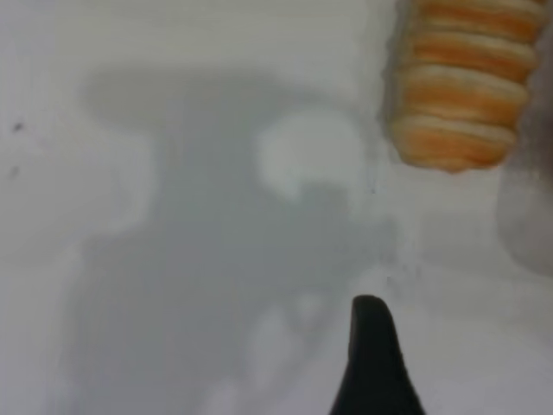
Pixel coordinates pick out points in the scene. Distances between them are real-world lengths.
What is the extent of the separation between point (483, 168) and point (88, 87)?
7.52 inches

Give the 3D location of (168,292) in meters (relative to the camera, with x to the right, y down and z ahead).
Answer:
(-0.056, 0.039, 0.264)

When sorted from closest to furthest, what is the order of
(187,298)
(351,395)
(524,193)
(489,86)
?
(351,395)
(489,86)
(187,298)
(524,193)

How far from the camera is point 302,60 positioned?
0.265m

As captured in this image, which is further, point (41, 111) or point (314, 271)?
point (314, 271)

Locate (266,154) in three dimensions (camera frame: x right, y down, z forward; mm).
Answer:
(-8, -30, 266)

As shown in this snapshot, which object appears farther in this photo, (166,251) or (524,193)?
(524,193)

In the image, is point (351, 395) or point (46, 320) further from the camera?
point (46, 320)

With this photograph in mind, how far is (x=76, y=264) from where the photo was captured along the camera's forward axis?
0.837 feet

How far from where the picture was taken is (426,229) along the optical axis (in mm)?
283

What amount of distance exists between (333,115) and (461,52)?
0.066 meters

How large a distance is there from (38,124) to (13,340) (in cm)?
10.3

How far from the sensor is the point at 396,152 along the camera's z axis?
0.277 metres

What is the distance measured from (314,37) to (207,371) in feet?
0.580

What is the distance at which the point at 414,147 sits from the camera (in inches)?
9.97

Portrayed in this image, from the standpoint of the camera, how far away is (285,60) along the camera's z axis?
0.864 ft

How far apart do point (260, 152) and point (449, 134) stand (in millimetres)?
90

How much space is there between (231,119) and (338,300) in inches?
4.27

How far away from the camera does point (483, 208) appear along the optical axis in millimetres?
288

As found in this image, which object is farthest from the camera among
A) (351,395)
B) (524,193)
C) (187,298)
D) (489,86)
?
(524,193)

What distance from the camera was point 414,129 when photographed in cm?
24.9

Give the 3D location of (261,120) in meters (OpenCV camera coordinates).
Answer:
(-0.010, -0.047, 0.264)

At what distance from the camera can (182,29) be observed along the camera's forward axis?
254 mm
